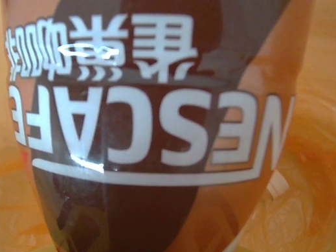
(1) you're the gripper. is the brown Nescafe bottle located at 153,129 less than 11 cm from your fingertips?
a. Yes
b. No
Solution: a
